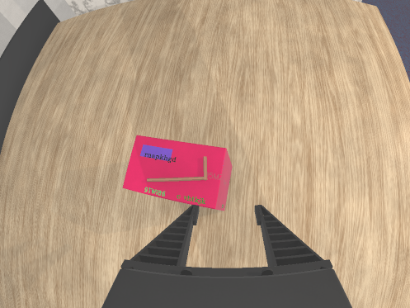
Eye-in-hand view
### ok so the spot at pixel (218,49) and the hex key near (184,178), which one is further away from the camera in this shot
spot at pixel (218,49)

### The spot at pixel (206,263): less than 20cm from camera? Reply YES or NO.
NO

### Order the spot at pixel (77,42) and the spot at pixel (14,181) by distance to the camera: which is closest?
spot at pixel (14,181)

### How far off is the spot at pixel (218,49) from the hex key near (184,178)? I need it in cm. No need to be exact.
24

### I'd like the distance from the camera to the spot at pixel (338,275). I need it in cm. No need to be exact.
21

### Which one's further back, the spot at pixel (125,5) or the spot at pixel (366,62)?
spot at pixel (125,5)

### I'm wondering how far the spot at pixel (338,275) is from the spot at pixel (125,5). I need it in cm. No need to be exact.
67

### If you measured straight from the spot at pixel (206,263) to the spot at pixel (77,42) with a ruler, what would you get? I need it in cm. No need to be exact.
54

